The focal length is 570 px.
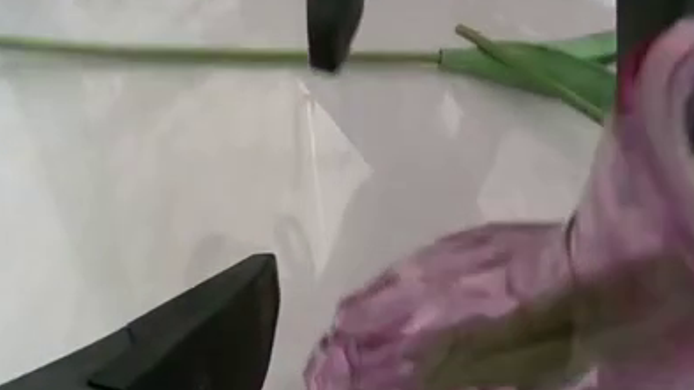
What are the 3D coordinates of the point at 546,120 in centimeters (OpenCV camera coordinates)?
(8.1, -3.0, 22.5)

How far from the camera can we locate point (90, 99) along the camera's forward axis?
0.201 metres

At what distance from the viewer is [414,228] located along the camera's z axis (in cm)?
18.2

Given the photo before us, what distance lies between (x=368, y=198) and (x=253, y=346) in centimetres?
10.0

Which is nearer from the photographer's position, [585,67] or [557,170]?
[557,170]

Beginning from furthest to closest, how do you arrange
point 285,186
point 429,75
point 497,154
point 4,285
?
point 429,75 > point 497,154 > point 285,186 > point 4,285

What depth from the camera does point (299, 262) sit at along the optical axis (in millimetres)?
169

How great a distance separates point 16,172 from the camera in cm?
17.8

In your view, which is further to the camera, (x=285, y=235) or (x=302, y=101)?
(x=302, y=101)

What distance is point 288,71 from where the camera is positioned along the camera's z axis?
0.223 m

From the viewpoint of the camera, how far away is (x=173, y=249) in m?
0.166

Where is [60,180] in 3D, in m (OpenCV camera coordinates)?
(-0.085, -0.004, 0.177)

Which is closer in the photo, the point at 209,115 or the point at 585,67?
the point at 209,115

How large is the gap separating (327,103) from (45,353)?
120 mm

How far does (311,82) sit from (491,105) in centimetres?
7.3

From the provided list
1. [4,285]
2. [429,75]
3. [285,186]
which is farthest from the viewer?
[429,75]

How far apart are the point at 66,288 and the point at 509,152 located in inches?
5.91

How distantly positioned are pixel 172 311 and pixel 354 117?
140mm

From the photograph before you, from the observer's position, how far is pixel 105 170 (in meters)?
0.182

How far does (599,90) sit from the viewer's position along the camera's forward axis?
0.234 meters

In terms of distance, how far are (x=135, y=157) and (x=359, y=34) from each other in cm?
10.9

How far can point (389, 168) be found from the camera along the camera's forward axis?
19.7cm

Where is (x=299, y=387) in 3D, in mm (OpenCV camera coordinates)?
(-12, 48, 145)
